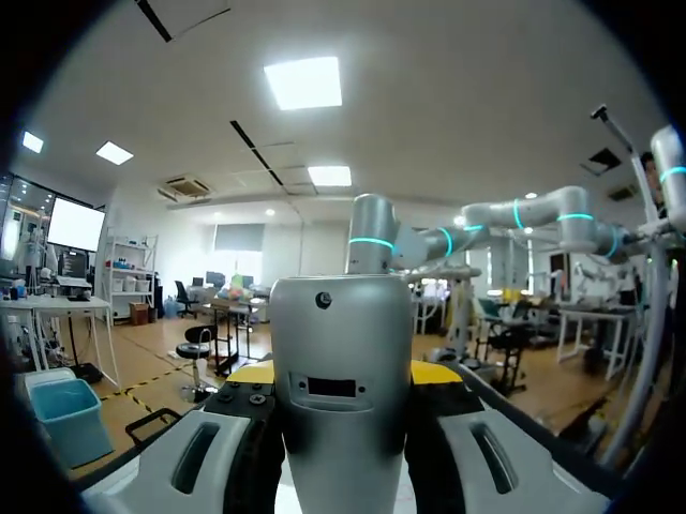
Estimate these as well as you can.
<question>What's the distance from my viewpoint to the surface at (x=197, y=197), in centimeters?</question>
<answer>~376.6 cm</answer>
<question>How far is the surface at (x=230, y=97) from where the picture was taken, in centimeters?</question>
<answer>~145.4 cm</answer>
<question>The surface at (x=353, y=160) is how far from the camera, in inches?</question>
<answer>~109.5 in</answer>
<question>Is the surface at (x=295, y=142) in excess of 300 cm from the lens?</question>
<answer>no</answer>
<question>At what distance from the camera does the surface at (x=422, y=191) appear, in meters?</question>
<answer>~3.567 m</answer>
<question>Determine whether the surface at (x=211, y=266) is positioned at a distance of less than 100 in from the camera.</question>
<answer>no</answer>
